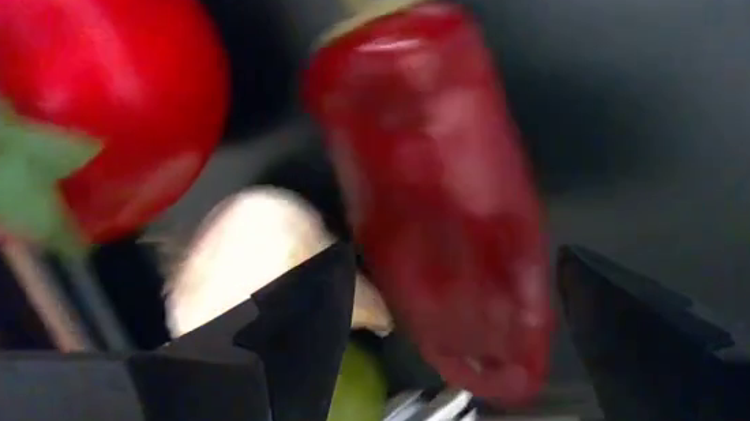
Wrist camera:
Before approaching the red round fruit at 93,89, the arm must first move 0.07 meters left and 0.04 meters up.
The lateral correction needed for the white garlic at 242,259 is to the left.
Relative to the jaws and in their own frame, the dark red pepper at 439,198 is 0.01 meters left, 0.02 meters up and 0.01 meters back.
